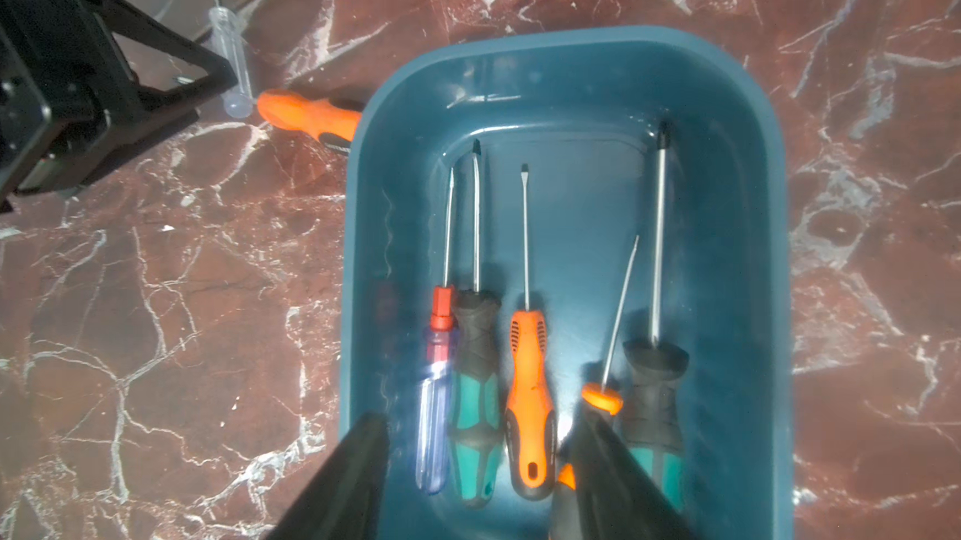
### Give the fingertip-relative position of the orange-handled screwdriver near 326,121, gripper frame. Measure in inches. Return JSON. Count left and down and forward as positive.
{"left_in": 3.4, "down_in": -1.6, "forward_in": 5.8}

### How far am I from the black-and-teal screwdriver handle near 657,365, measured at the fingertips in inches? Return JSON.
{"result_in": 4.2}

